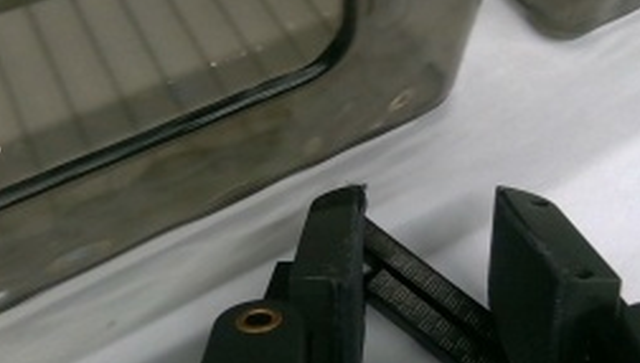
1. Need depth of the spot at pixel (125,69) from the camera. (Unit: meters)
It's roughly 0.139 meters from the lens.
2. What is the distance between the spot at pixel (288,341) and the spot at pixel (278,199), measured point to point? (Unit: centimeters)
Close to 6.3 centimeters.
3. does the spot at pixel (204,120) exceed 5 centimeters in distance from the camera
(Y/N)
Y
